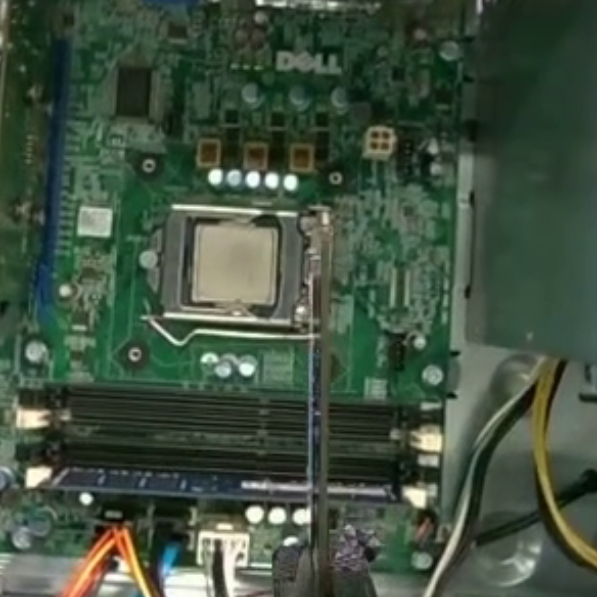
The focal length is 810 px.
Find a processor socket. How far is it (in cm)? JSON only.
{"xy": [234, 260], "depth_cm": 31.9}
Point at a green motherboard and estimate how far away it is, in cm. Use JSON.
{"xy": [97, 150], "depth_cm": 32.5}
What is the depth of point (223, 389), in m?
0.321
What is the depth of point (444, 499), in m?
0.325
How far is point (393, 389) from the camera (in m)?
0.324
